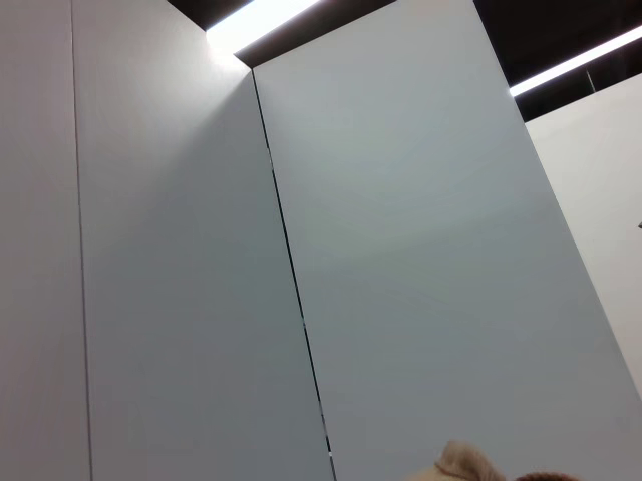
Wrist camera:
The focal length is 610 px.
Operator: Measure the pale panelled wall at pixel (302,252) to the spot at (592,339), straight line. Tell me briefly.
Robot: Looks like 50 cm.
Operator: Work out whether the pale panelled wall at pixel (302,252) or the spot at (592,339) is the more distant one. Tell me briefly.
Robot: The pale panelled wall at pixel (302,252), I'd say.
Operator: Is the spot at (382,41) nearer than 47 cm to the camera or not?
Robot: No
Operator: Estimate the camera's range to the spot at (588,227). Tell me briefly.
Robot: Around 178 cm.
